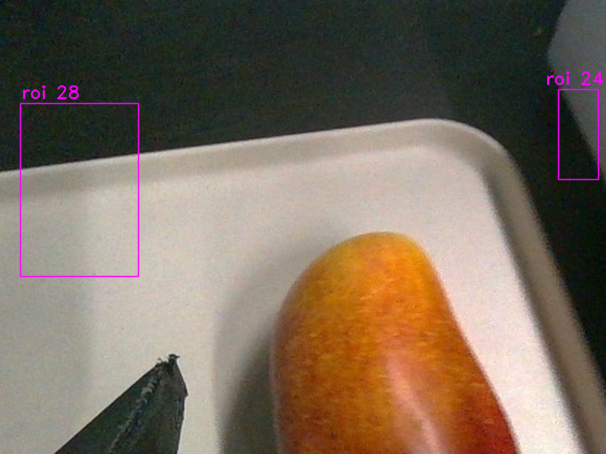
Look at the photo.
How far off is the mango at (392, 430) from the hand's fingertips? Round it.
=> 4 cm
